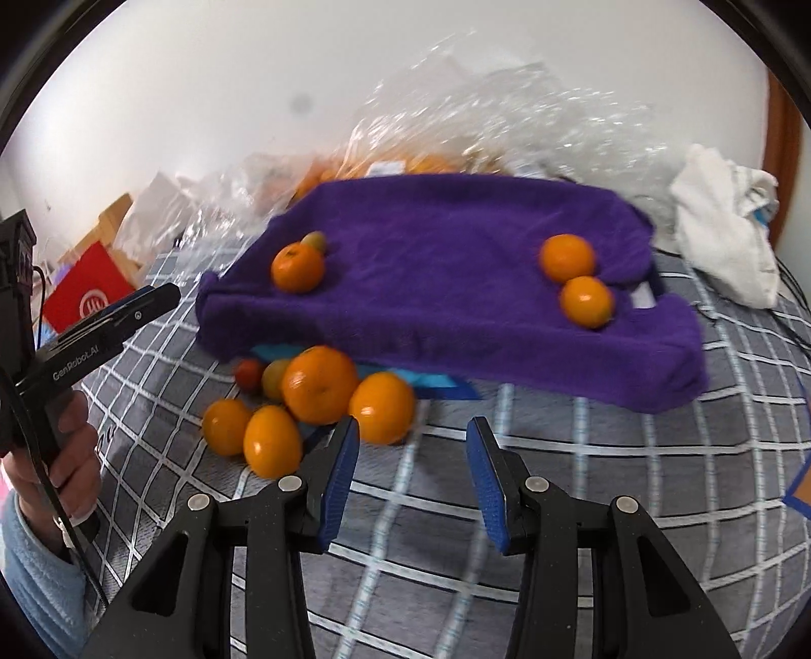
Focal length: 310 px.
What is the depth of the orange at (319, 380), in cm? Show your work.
Real size ≈ 4.1 cm
Opposite edges: (303, 421), (333, 349)
Apparent size = √((333 - 303)² + (421 - 349)²) = 78 px
Depth = focal length · real size / apparent size = 310 · 4.1 / 78 = 16.3 cm
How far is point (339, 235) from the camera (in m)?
0.289
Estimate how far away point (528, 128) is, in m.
0.292
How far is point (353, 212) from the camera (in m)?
0.308
